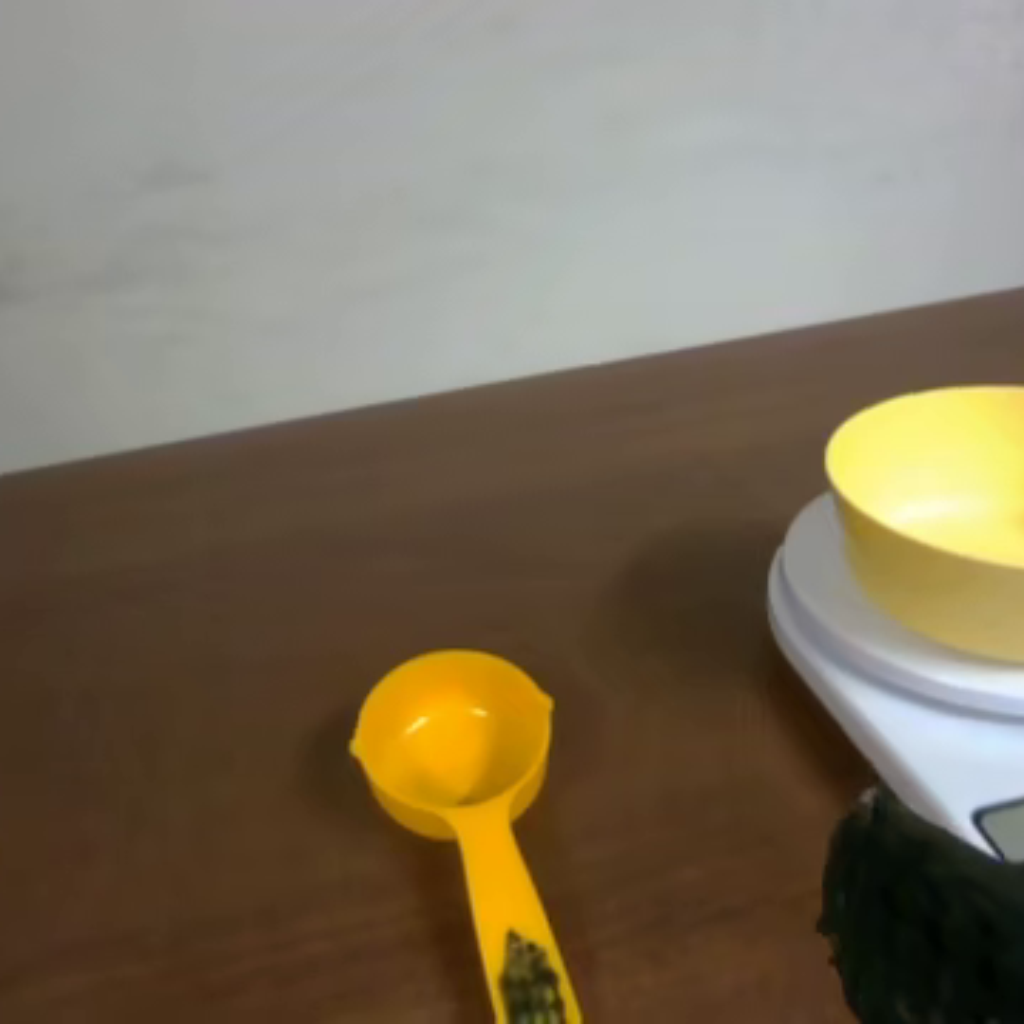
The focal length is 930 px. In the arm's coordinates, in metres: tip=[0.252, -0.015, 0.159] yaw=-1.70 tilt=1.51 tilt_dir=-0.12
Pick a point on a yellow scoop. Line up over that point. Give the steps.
Yellow scoop: at (453, 726)
Going straight down, the gripper lands: below the picture
Offset right in the picture ≈ -0.010 m
Offset up in the picture ≈ 0.183 m
Picture right, in the arm's axes = (cos(yaw), sin(yaw)) = (cos(-1.70), sin(-1.70)) = (-0.129, -0.992)
Picture up, in the arm's axes = (-sin(yaw), cos(yaw)) = (0.992, -0.129)
Move = offset right * picture right + offset up * picture up = -0.010 * (-0.129, -0.992) + 0.183 * (0.992, -0.129) = (0.183, -0.014) m
Target = tip + move = (0.252, -0.015) + (0.183, -0.014) = (0.435, -0.029) m
Length of the move = sqrt(0.183^2 + (-0.014)^2) = 0.184 m
Lined up already (within 0.02 m)? 0.184 >= 0.02, so no
